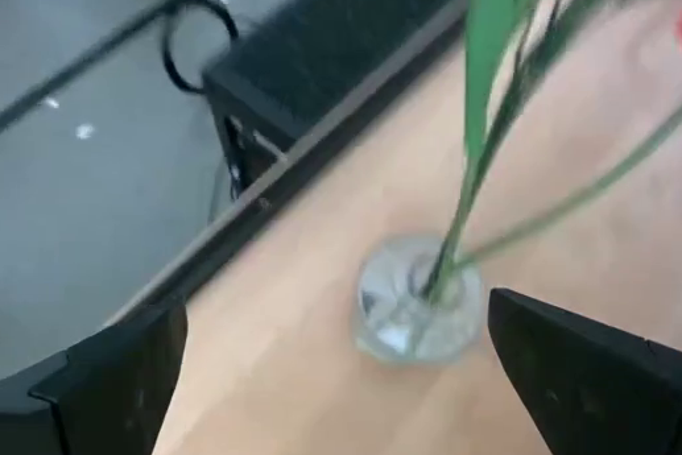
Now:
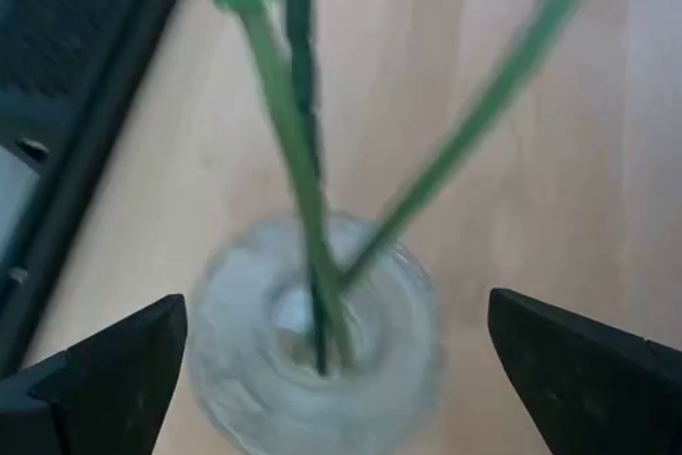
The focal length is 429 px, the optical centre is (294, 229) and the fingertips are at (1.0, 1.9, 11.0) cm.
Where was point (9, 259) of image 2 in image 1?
[262, 191]
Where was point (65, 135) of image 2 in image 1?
[302, 152]
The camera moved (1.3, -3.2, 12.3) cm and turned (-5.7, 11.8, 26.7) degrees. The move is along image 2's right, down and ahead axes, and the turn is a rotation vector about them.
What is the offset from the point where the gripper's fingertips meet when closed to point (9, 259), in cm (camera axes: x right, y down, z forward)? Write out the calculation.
In image 1: (262, 191)
Lens distortion: small
Corrected for the turn = (262, 191) rotated by (5.7, -11.8, -26.7) degrees = (148, 187)
Parallax in x = 148 − 9 = 139 px
Pixels from centre = 148 − 294 = -146 px
Depth = (focal length × move right − pixels from centre × move ahead) ÷ parallax = (429 × 1.3 − (-146) × 12.3) ÷ 139 = (557.7 − (-1795.8)) ÷ 139 = 2353.5 ÷ 139 = 16.9 cm
Right of the camera ≈ -11.4 cm
Down from the camera ≈ 1.2 cm
From the fingertips = (right, down, depth) − fingertips = (-11.4, 1.2, 16.9) − (1.0, 1.9, 11.0) = (-12.4, -0.7, 5.9) cm
Between the fingers? no
